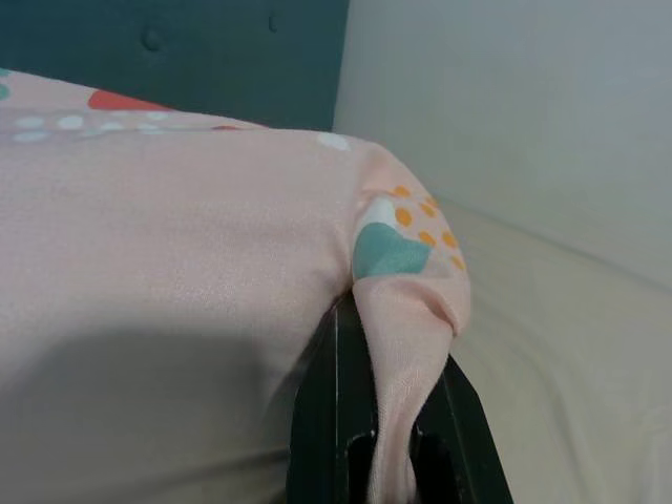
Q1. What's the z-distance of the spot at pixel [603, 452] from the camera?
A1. 497 mm

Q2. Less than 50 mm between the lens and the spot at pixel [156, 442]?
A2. no

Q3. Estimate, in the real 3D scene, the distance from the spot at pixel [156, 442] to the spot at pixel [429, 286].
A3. 60 mm

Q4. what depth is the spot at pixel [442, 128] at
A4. 823 mm

